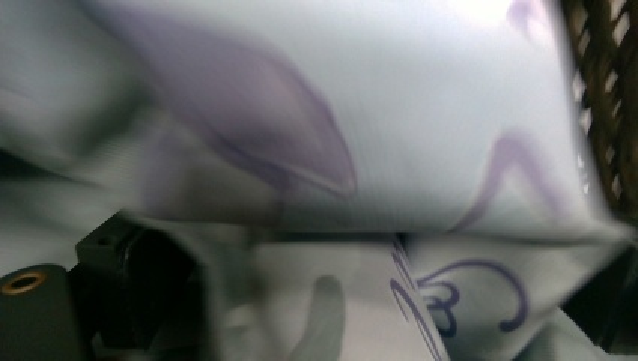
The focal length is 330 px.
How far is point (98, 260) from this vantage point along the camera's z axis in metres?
0.070

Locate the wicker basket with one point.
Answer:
(607,97)

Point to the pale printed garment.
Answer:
(420,151)
